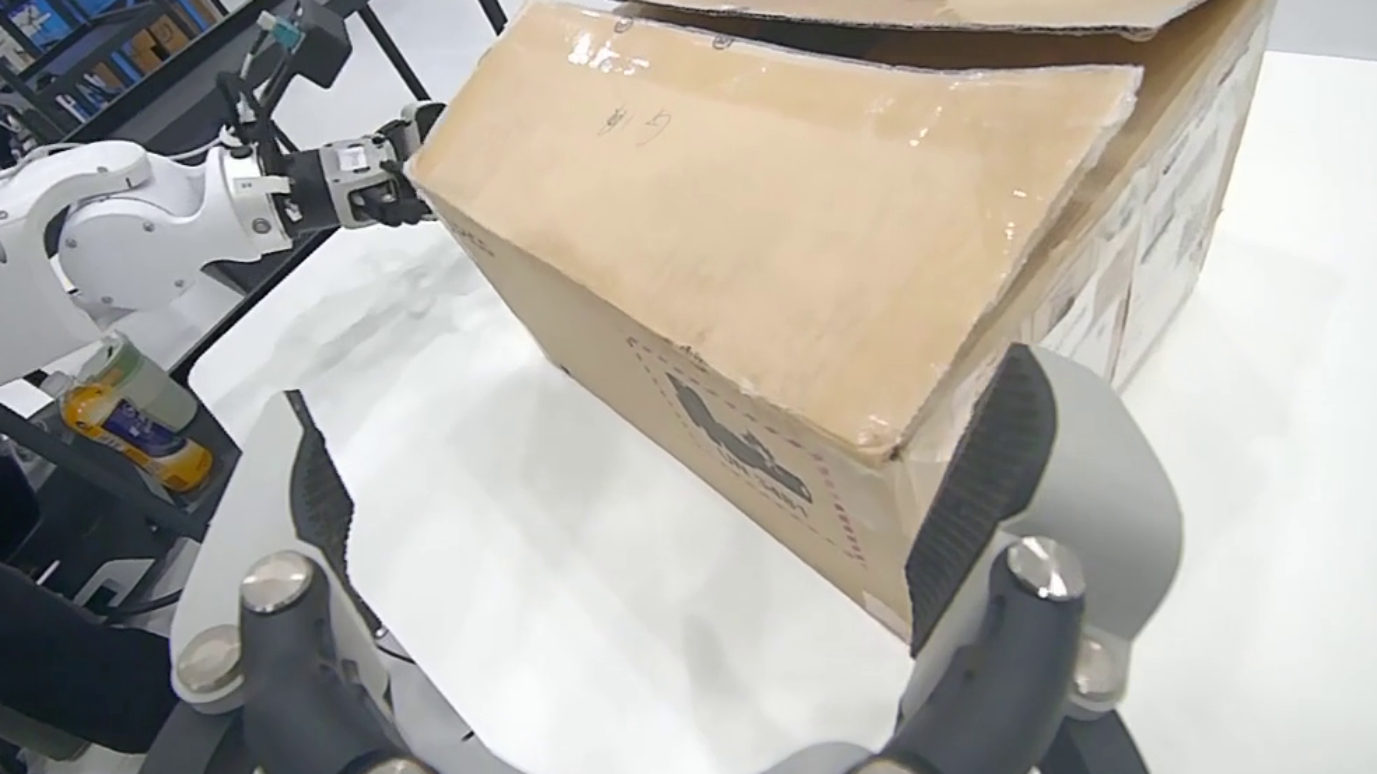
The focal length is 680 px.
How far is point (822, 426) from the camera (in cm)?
17.4
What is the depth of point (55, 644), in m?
0.827
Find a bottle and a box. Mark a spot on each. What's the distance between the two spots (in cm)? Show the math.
Bottle: pixel (94, 412), depth ≈ 77.0 cm
Box: pixel (778, 196), depth ≈ 21.6 cm
Offset across the image ≈ 68.7 cm
Depth offset = 77.0 - 21.6 = 55.4 cm
Total distance = √(offset across the image² + depth offset²) = √(68.7² + 55.4²) = 88.3 cm
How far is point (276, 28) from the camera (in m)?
0.426
